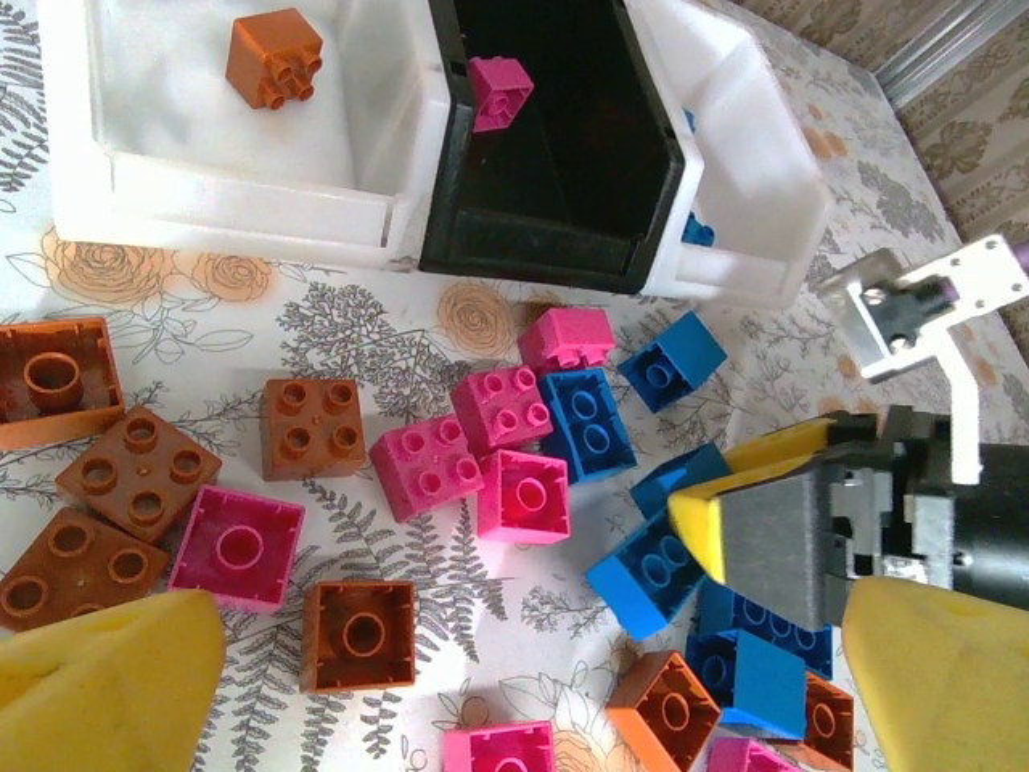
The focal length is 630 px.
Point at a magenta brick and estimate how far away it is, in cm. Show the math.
Location: (505, 747)
Opposite edges: (444, 746), (552, 746)
Size in pixels = 552 − 444 = 108 px
True size ≈ 3.5 cm
Distance = focal length × true size / size in pixels = 630 × 3.5 / 108 = 20.4 cm
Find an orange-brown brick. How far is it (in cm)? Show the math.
Location: (274, 65)
Opposite edges: (229, 58), (320, 58)
Size in pixels = 320 − 229 = 91 px
True size ≈ 3.8 cm
Distance = focal length × true size / size in pixels = 630 × 3.8 / 91 = 26.3 cm
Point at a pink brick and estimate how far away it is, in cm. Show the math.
Location: (241, 537)
Opposite edges: (185, 535), (291, 562)
Size in pixels = √((291 − 185)² + (562 − 535)²) = 109 px
True size ≈ 3.1 cm
Distance = focal length × true size / size in pixels = 630 × 3.1 / 109 = 17.9 cm
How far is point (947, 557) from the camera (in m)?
0.179
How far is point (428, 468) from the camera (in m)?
0.231
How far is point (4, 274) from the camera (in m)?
0.205
